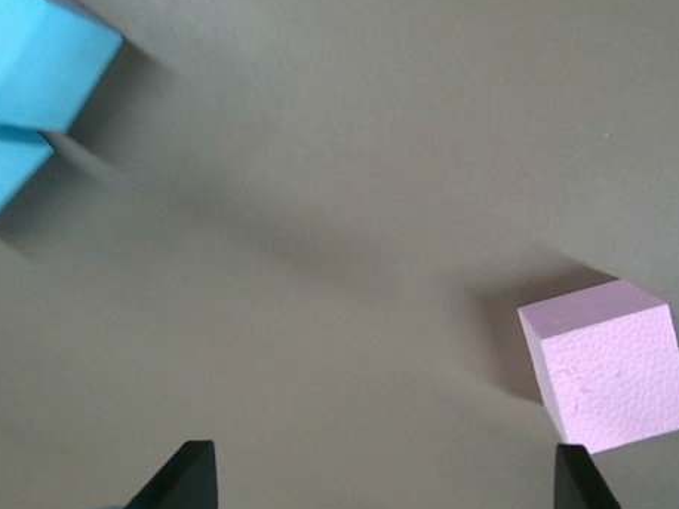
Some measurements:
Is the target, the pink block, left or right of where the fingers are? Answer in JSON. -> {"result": "right"}
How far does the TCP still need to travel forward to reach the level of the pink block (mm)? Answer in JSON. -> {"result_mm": 93}
